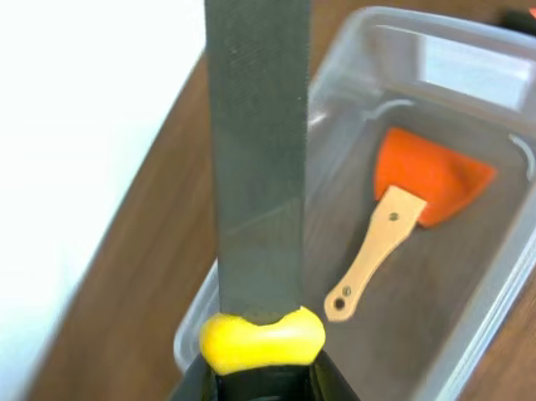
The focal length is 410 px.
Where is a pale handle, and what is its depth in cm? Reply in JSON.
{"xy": [395, 215], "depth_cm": 35.3}
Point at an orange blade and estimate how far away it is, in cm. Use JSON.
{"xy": [420, 167], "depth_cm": 35.7}
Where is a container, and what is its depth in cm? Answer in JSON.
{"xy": [498, 93], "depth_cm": 31.8}
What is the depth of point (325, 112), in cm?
33.4
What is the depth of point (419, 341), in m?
0.34
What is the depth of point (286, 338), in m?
0.08
